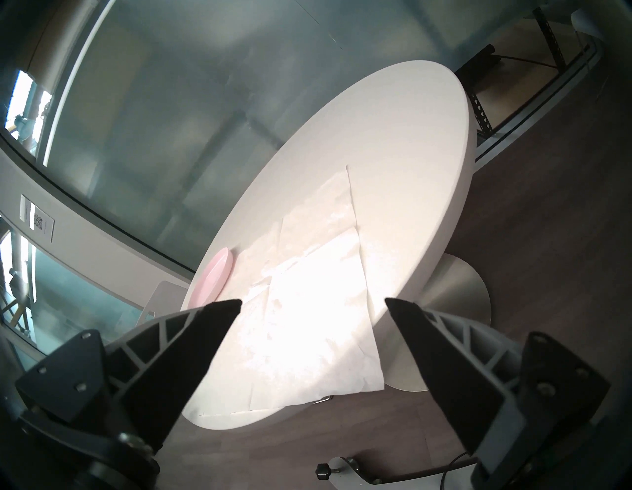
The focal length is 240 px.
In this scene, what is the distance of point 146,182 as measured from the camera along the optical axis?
107.9cm

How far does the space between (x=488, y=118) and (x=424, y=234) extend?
1.36 metres

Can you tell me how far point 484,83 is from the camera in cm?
123.5

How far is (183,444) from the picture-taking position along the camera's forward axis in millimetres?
1676

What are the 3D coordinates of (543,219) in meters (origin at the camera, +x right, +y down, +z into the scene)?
(0.835, -0.071, 0.735)

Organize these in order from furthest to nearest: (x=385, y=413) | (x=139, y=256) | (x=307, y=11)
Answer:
(x=139, y=256) > (x=385, y=413) > (x=307, y=11)

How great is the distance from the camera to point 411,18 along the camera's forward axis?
0.74m

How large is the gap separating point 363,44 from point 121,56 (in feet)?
3.10

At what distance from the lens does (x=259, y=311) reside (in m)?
0.34

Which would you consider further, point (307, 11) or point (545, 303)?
point (307, 11)

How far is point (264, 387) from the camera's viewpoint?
244mm

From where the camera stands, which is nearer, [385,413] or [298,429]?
[385,413]

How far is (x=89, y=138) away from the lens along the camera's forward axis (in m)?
0.90

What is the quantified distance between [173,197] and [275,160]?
63.0 centimetres

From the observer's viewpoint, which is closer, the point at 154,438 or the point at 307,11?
the point at 154,438

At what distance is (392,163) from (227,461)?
1842mm

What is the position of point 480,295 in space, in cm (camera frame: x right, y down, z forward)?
(59.0, 20.0, 78.2)

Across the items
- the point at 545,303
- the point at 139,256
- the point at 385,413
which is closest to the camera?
the point at 545,303

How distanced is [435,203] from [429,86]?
0.25 m

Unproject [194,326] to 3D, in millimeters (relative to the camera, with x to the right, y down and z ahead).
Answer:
(-41, 30, 79)

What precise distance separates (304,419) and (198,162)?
130.2 centimetres

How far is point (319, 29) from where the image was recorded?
30.23 inches

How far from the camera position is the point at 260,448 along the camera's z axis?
1.12 m
